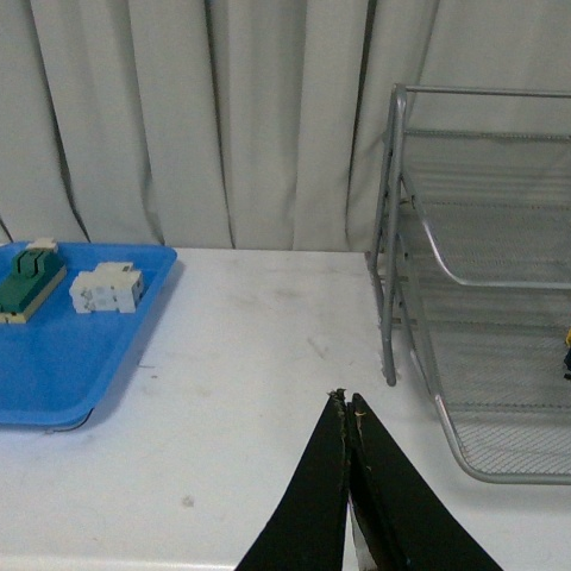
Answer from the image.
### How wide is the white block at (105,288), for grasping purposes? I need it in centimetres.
Close to 8.4 centimetres.

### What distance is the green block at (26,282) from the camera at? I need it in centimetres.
58.8 centimetres.

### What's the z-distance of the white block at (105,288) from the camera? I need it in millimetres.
The depth is 564 millimetres.

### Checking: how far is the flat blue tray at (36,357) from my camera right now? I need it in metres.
The flat blue tray at (36,357) sits about 0.509 metres away.

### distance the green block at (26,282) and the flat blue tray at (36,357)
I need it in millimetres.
roughly 126 millimetres

